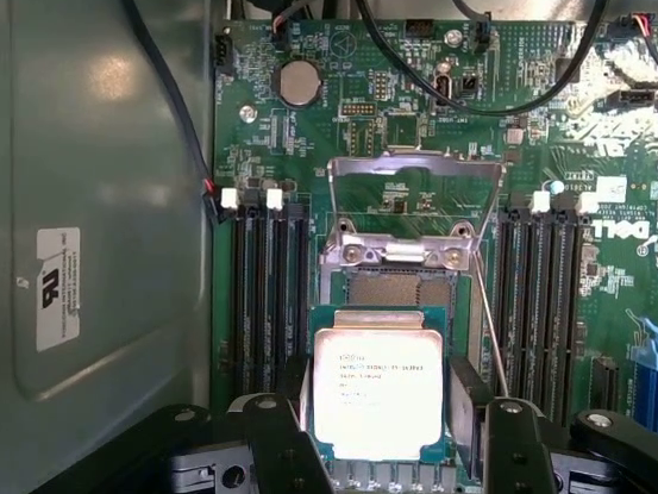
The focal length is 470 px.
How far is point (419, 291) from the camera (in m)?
0.216
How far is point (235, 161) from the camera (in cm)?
22.6
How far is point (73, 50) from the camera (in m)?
0.124
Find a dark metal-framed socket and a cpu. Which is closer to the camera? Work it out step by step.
Dark metal-framed socket: at (402, 286), depth ≈ 21.6 cm
Cpu: at (380, 393), depth ≈ 14.0 cm
Comparison: 14.0 < 21.6
Closer: cpu
